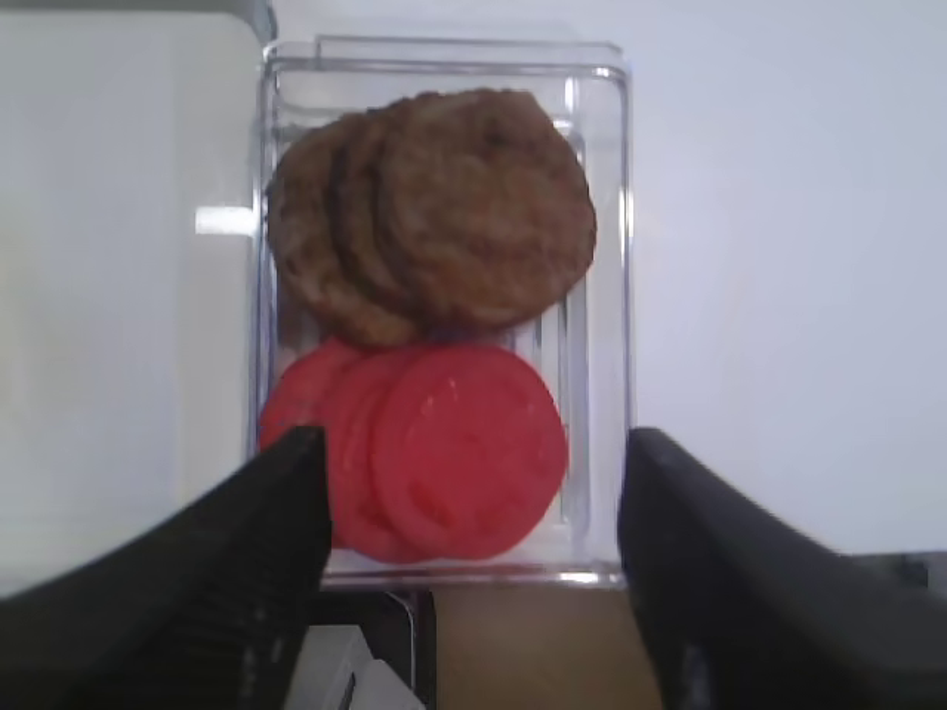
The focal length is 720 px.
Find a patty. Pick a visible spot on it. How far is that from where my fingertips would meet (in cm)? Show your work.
Where the fingertips would meet: at (475, 480), depth ≈ 12.2 cm
Patty: at (484, 206), depth ≈ 25.5 cm
Ahead = object depth − fingertip depth = 25.5 − 12.2 = 13.3 cm
Right of the fingertips ≈ 0.3 cm
Down from the fingertips ≈ -7.0 cm
Total distance = √(ahead² + right² + down²) = √(13.3² + 0.3² + (-7.0)²) = 15.0 cm
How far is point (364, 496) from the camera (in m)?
0.251
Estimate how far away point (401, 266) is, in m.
0.241
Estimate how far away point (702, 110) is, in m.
0.317
